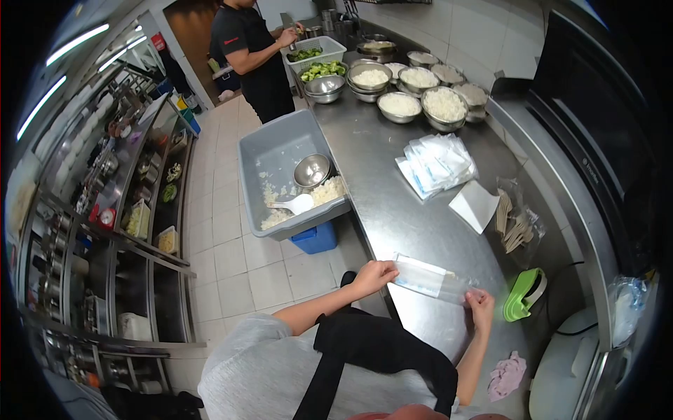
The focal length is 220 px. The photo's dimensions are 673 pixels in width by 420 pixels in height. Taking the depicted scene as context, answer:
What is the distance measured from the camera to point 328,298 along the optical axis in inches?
16.54

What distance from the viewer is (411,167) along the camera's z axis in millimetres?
599

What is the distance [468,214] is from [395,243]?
240 mm

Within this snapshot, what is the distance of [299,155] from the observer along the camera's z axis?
106.2cm

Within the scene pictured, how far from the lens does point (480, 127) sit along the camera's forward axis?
2.413 ft

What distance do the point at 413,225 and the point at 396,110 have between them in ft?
1.375

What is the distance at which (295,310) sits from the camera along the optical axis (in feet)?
1.313

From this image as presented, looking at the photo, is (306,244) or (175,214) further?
(175,214)

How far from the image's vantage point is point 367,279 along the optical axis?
0.443 metres

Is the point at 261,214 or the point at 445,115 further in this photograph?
the point at 261,214

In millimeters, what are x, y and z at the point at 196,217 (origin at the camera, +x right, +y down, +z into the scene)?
(-1291, -9, 1678)

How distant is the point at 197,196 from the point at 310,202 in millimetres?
1614

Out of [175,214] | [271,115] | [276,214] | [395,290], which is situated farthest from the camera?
[175,214]

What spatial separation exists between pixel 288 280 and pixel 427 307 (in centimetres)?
106.8

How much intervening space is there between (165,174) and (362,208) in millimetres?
2137

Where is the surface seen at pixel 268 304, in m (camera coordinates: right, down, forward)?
(-0.453, 0.576, 1.301)

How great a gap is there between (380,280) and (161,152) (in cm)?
218.5

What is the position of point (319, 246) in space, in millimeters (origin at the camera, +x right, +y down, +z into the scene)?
(-105, 165, 1270)

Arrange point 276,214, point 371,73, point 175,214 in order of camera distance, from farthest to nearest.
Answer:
point 175,214, point 276,214, point 371,73

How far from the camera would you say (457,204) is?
1.849 feet

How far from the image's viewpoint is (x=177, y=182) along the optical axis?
1.654 meters

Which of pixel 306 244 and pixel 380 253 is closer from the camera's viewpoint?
pixel 380 253

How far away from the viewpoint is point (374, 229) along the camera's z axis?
56.8 centimetres
